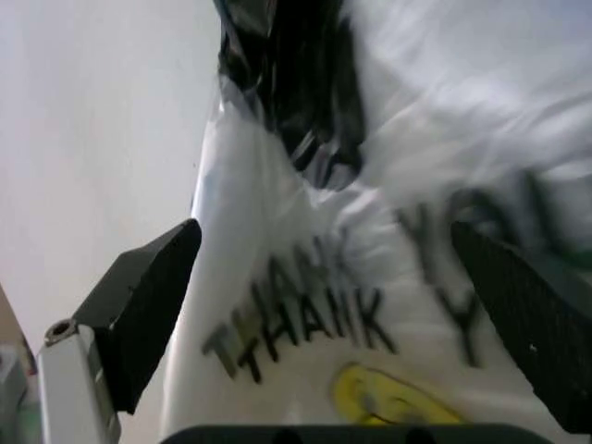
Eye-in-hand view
Less than 40 centimetres between the lens and the printed bag at (323, 306)?
=> Yes.
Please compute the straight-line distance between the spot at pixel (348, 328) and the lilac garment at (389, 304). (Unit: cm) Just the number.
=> Not visible.
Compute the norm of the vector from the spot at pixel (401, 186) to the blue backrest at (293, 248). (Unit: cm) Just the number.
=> No blue backrest visible.
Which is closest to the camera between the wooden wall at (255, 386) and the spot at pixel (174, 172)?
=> Wooden wall not visible.
